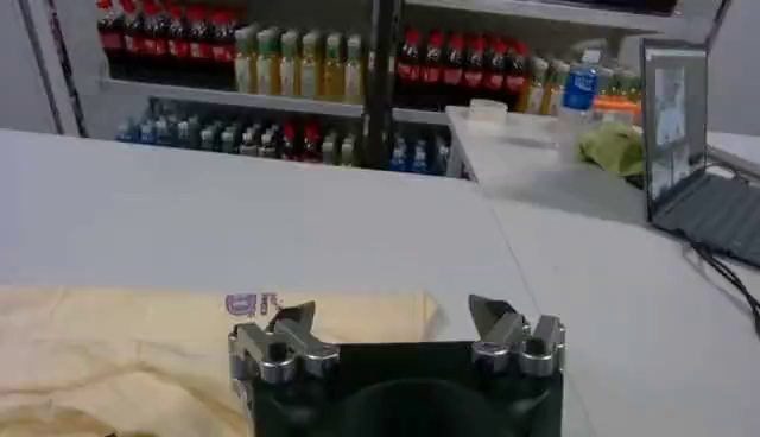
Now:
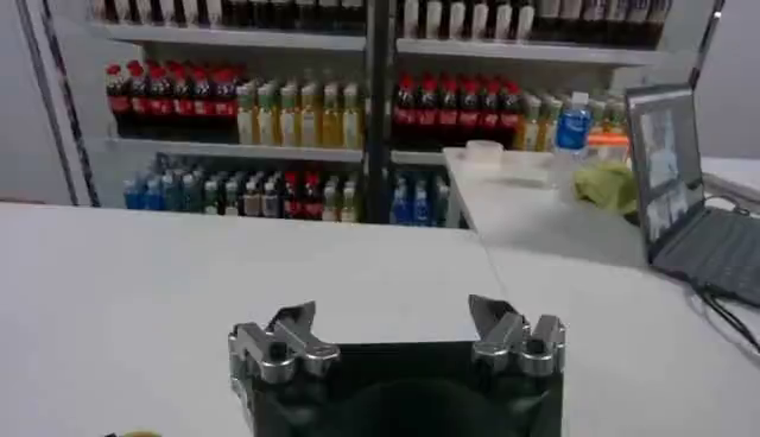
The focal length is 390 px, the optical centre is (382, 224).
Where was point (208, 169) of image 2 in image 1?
[204, 117]
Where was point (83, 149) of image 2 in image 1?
[74, 89]
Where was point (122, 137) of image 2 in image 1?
[115, 78]
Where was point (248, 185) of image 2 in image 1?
[245, 136]
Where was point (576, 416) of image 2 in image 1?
[574, 349]
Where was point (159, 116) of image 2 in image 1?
[153, 57]
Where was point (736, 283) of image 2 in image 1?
[732, 241]
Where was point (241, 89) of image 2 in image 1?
[240, 33]
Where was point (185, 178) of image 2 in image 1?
[180, 125]
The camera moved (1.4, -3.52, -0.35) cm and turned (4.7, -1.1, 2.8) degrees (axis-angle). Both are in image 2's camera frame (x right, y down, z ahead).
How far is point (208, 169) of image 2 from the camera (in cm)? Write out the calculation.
Match in image 1: (204, 117)
Lens distortion: small
With the camera's turn undone = (204, 117) rotated by (-4.7, 1.1, -2.8) degrees = (212, 160)
Disparity in y = 160 - 169 = -9 px, too small to triangulate
Estimated depth ~ 151.1 cm
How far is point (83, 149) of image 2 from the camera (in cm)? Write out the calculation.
Match in image 1: (74, 89)
Lens distortion: small
With the camera's turn undone = (74, 89) rotated by (-4.7, 1.1, -2.8) degrees = (88, 140)
Disparity in y = 140 - 149 = -9 px, too small to triangulate
Estimated depth ~ 124.0 cm
